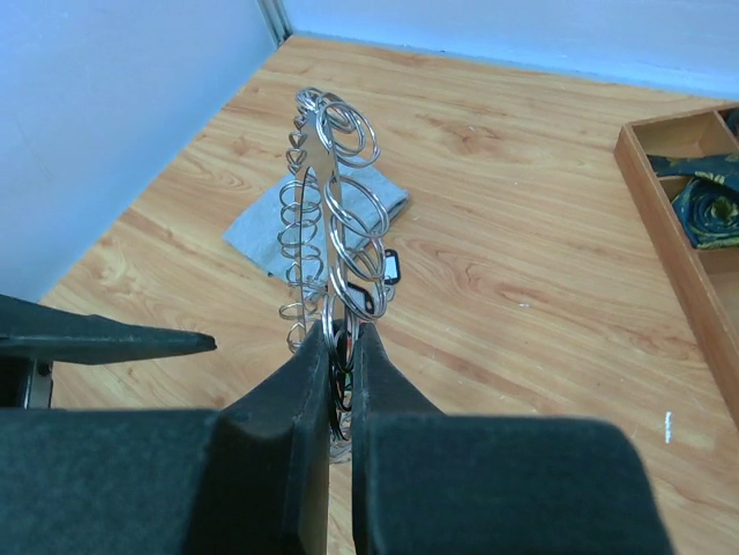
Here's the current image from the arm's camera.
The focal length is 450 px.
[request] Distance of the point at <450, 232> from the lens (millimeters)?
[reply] 519 mm
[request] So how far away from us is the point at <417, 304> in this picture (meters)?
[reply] 0.480 m
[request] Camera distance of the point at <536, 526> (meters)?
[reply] 0.029 m
